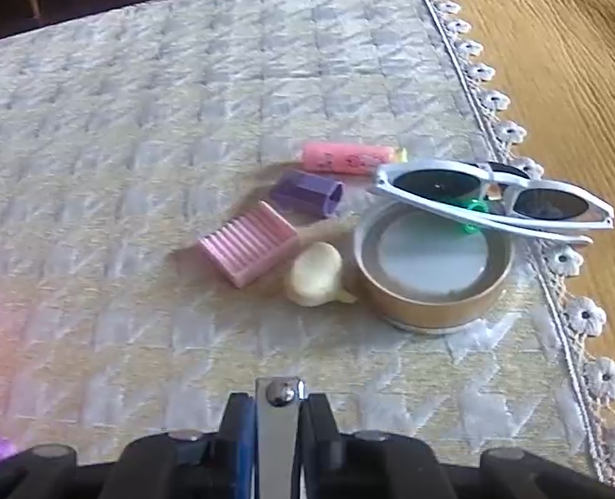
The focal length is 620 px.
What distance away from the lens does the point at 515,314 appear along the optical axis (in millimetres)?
282

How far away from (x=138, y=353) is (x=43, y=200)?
0.492 feet

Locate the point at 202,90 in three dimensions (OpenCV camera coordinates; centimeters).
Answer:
(-7.5, -11.5, 43.7)

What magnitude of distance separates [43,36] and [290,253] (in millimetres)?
366

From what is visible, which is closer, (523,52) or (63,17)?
(523,52)

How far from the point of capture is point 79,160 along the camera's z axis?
15.89 inches

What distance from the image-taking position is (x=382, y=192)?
0.905 ft

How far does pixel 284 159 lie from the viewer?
376 mm

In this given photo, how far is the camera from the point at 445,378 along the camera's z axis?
266mm

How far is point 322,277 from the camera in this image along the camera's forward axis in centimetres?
28.3

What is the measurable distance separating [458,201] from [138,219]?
0.18m

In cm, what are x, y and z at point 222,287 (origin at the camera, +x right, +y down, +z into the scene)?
(-4.3, 1.9, 31.4)

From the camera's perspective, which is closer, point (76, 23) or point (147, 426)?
point (147, 426)

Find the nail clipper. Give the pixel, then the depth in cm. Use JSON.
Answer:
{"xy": [278, 477], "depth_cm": 10.3}

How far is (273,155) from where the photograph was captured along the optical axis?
14.90 inches

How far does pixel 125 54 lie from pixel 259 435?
456 mm

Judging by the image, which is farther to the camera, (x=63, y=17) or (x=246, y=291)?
(x=63, y=17)

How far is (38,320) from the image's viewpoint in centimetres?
31.4
